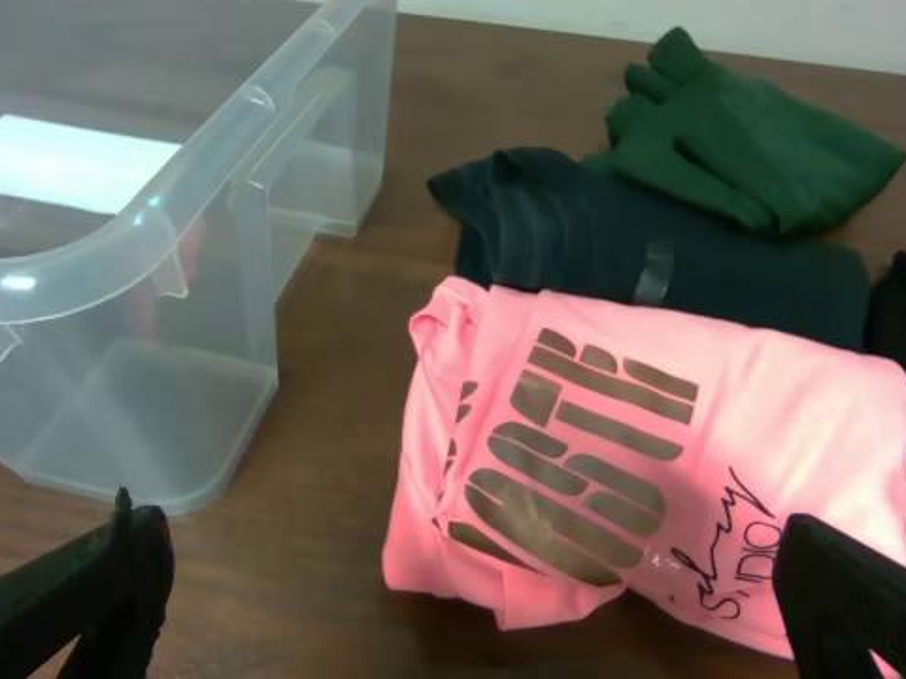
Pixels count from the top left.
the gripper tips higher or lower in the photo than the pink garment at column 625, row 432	Lower.
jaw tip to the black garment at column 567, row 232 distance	21.8 cm.
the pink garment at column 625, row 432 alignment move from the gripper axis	Right 5.2 cm, down 4.5 cm.
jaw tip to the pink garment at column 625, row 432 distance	12.5 cm.
